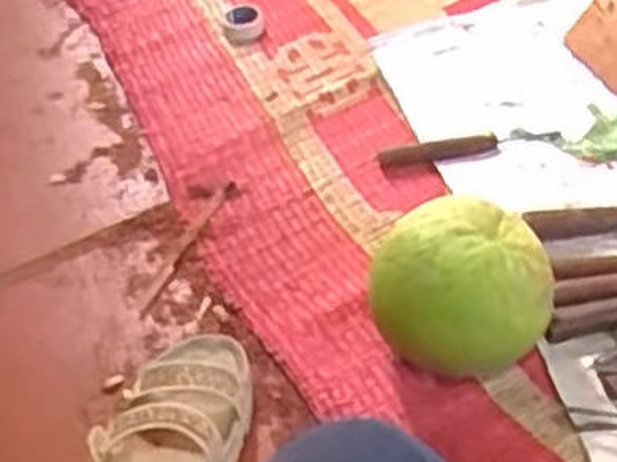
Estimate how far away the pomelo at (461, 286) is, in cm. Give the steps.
Endpoints: (367, 285), (554, 285)
True span ~ 14.3 cm
Apparent span = 554 - 367 = 187 px
Focal length ~ 1030 px
Distance = focal length * true span / apparent span = 1030 * 14.3 / 187 = 78.8 cm
